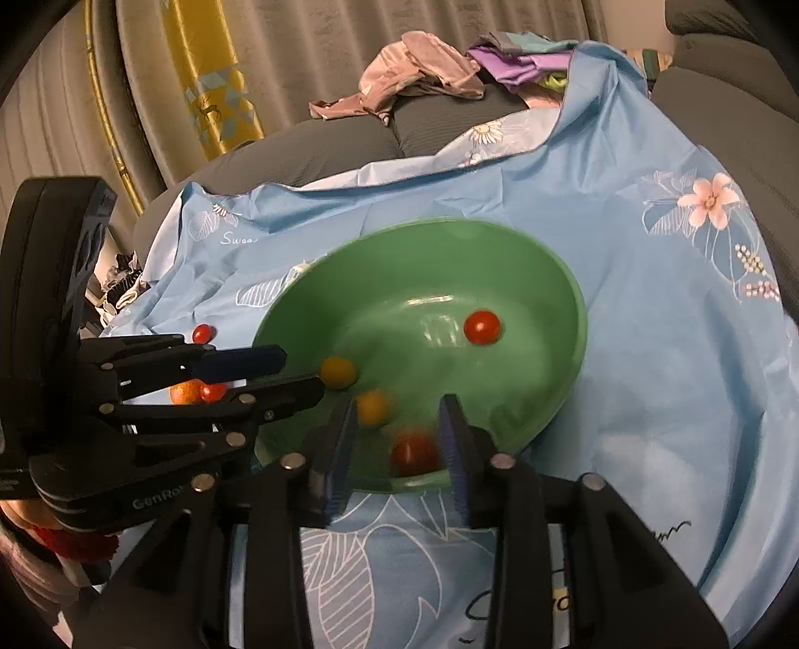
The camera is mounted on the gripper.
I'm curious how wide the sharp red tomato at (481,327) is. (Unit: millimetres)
30
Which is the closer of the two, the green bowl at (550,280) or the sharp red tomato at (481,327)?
green bowl
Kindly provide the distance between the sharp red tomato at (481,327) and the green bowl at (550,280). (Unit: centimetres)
6.8
